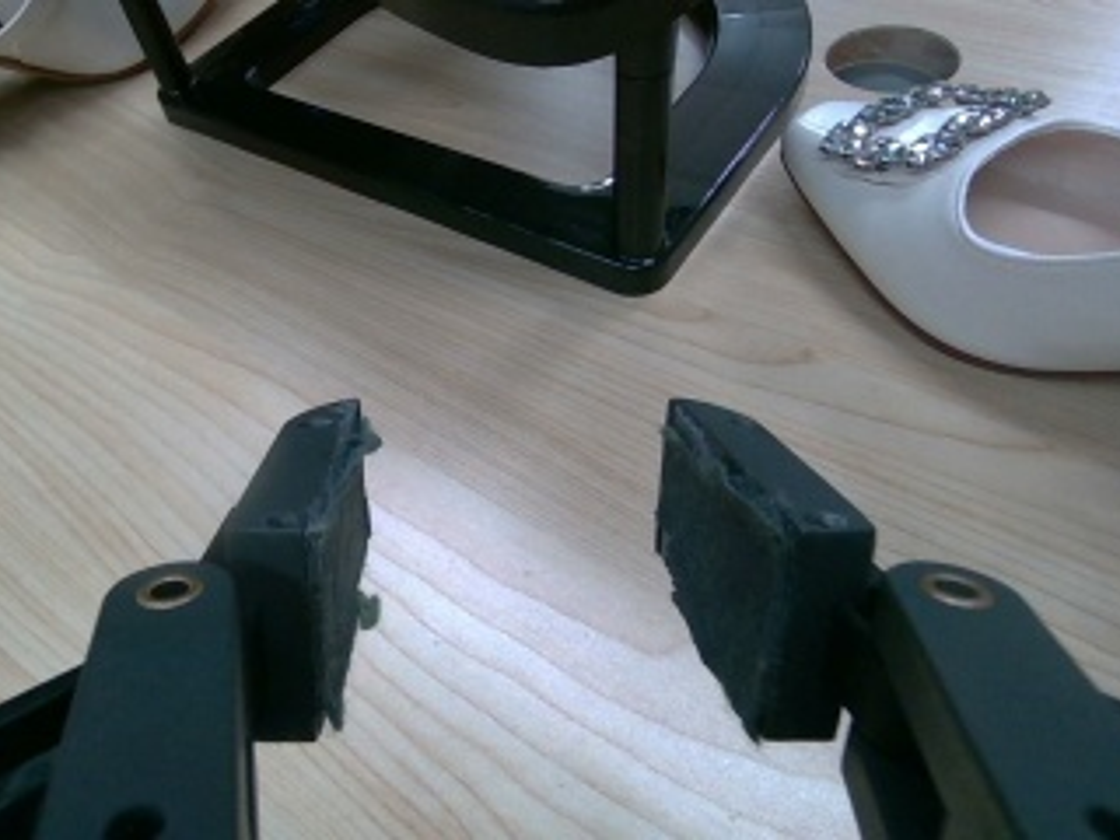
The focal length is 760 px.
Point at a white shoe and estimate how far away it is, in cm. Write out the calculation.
Pixel: (988, 271)
Endpoints: (985, 360), (993, 130)
Size in the image = sqrt((993 - 985)^2 + (360 - 130)^2) = 230 px
True size ≈ 6.4 cm
Depth = focal length * true size / size in the image = 760 * 6.4 / 230 = 21.1 cm
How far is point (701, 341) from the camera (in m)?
0.24
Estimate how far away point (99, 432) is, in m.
0.26
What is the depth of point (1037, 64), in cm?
29.4
